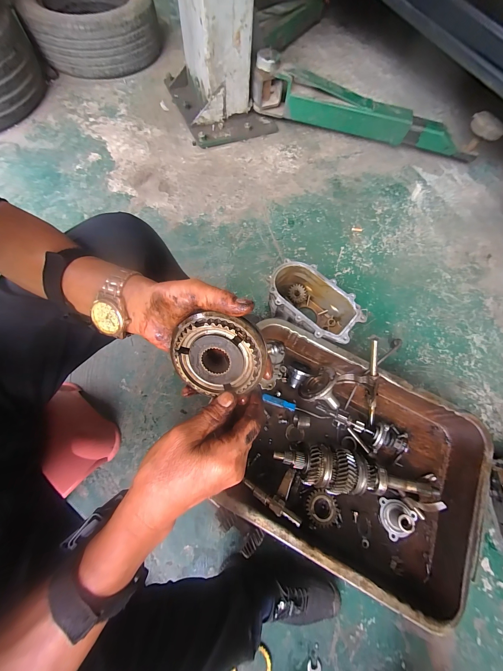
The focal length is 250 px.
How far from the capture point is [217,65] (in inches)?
34.43

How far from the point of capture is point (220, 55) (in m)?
0.849

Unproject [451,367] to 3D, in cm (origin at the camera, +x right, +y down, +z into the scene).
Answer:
(59.8, 9.6, 75.4)

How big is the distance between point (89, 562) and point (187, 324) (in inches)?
7.76

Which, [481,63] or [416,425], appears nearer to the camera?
[416,425]

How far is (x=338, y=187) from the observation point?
100.7cm

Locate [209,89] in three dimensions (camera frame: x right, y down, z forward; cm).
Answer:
(-15.4, -89.9, 92.1)

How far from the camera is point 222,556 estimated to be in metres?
0.563

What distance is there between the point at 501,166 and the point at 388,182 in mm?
523

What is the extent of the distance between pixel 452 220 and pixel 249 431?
1198 millimetres

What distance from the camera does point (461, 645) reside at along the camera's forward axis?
52.4 cm

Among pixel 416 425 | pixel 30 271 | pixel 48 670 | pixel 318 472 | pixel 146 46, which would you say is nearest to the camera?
pixel 48 670

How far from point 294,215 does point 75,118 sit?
0.975m

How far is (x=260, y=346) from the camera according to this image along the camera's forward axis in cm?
23.2

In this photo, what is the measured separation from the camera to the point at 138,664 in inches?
9.16

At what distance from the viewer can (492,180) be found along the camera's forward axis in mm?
1056

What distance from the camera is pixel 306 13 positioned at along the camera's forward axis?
125.4 cm

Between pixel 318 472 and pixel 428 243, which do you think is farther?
pixel 428 243

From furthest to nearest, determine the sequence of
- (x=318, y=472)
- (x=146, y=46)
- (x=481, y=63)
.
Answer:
1. (x=146, y=46)
2. (x=481, y=63)
3. (x=318, y=472)

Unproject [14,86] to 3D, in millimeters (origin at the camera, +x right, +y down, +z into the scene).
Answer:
(-849, -892, 905)

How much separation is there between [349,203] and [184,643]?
1192mm

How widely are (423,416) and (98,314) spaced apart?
78.0cm

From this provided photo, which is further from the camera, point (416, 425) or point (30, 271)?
point (416, 425)
